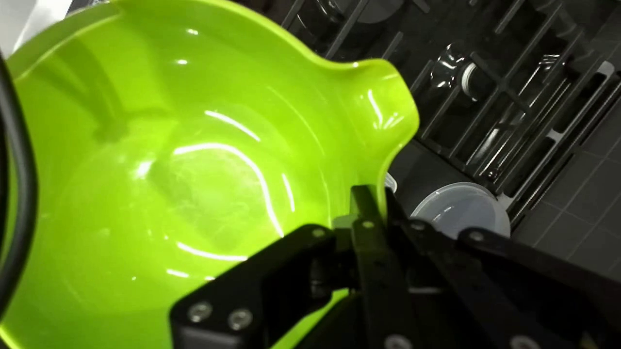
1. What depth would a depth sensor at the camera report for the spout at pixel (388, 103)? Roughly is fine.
Approximately 174 mm.
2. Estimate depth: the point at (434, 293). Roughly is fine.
Approximately 96 mm.
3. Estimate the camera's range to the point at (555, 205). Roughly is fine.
Approximately 560 mm.
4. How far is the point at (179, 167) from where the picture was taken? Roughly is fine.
Approximately 220 mm.
